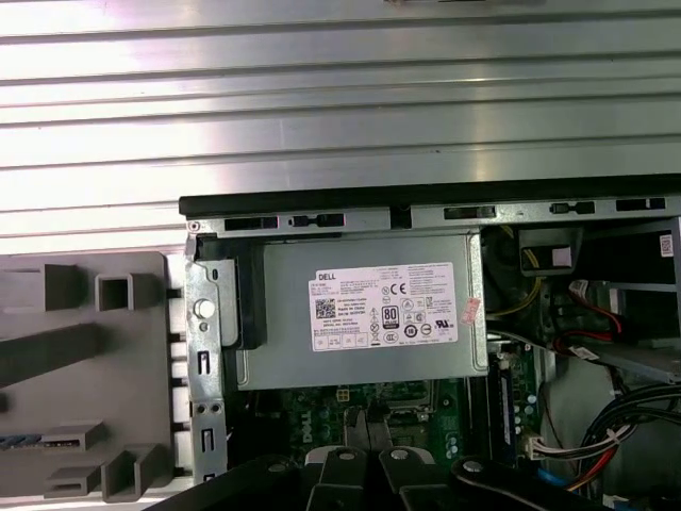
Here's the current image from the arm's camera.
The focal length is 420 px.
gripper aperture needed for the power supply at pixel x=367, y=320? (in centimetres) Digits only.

7.8

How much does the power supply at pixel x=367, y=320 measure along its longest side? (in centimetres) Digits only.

11.4

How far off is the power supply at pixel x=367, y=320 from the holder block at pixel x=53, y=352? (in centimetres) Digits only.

25.2

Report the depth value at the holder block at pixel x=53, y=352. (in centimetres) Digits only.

31.6

